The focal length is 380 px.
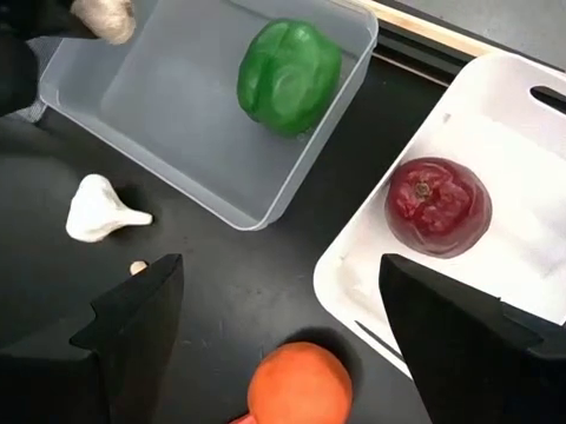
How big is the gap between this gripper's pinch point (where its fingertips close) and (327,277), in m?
0.153

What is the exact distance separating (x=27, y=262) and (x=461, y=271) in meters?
0.427

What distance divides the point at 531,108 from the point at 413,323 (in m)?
0.246

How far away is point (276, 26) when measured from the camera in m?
0.290

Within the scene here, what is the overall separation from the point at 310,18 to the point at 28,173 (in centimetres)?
34.3

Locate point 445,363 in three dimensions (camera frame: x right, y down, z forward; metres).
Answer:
(0.033, 0.031, 0.081)

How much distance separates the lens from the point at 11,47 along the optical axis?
217 millimetres

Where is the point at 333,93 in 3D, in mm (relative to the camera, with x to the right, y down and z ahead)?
(38, -92, 303)

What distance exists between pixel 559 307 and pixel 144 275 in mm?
263

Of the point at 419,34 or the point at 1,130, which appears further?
the point at 1,130

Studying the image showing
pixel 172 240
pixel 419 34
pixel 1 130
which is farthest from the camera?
pixel 1 130

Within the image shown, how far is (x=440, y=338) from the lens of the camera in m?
0.082

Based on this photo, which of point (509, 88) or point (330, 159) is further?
point (330, 159)

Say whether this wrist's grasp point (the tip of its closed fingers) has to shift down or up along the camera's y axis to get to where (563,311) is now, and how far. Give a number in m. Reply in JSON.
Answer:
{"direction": "down", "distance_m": 0.042}

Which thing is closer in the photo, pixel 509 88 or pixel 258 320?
pixel 509 88

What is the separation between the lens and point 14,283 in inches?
15.74

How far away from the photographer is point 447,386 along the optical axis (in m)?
0.080

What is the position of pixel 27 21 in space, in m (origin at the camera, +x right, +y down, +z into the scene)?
(-0.165, -0.123, 0.234)

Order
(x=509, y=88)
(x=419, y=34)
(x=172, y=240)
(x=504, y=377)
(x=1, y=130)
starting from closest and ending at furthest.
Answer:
(x=504, y=377), (x=509, y=88), (x=419, y=34), (x=172, y=240), (x=1, y=130)

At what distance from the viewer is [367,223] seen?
1.037ft

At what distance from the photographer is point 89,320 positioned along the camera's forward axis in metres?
0.065

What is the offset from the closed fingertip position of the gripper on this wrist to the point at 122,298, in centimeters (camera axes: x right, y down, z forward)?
(-3.5, -0.1, -3.5)

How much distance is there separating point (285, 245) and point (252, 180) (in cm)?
6.7

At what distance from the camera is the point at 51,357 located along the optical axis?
0.052 meters

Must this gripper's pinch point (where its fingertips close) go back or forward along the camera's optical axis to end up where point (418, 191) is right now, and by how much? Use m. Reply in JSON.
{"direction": "forward", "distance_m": 0.133}

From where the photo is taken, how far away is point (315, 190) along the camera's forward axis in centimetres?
34.1

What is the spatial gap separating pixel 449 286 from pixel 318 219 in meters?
0.253
